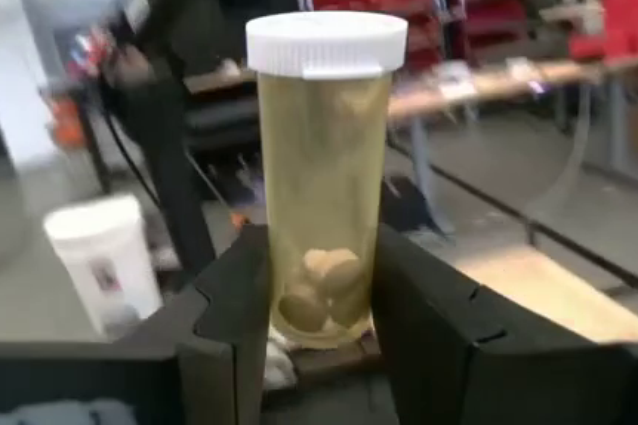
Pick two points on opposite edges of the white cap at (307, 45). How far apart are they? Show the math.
Actual size ≈ 2.5 cm
Edge pixels: (247, 45), (404, 45)
Size in the image = 404 − 247 = 157 px
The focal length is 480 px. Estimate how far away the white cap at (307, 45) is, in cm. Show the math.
Distance from the camera = focal length × actual size ÷ size in the image = 480 × 2.5 ÷ 157 = 7.6 cm
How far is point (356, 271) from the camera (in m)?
0.091
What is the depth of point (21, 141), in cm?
482.3
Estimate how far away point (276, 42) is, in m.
0.074
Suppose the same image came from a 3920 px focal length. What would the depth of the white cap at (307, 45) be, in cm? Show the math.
Distance from the camera = focal length × actual size ÷ size in the image = 3920 × 2.5 ÷ 157 = 62.4 cm
